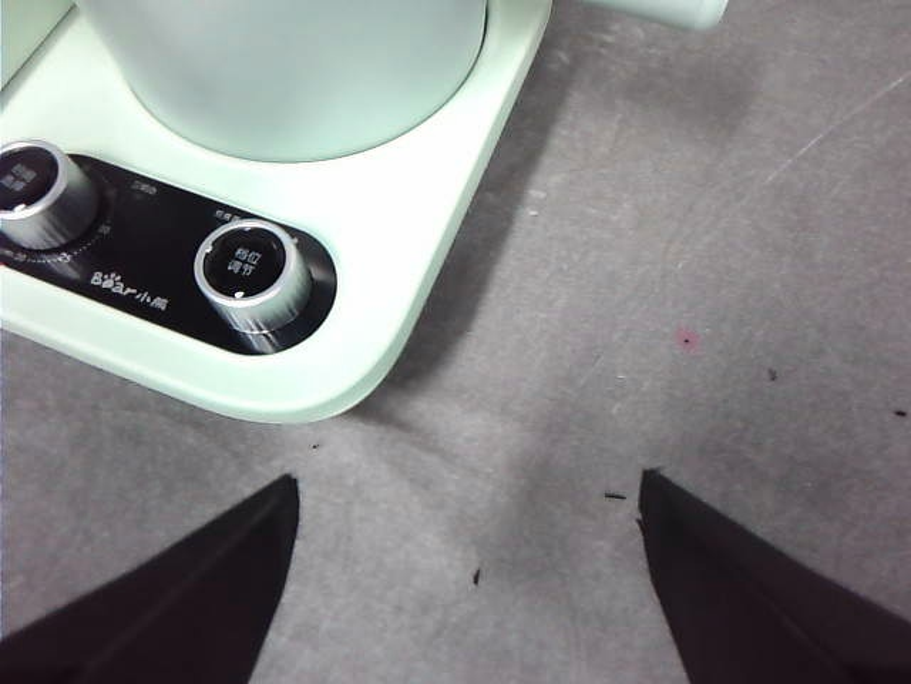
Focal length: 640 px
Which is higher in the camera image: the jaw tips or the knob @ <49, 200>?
the knob @ <49, 200>
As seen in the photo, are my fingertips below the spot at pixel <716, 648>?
no
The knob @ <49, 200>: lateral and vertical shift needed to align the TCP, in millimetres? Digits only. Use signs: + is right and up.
-140, 38
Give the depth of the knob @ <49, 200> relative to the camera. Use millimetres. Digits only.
215
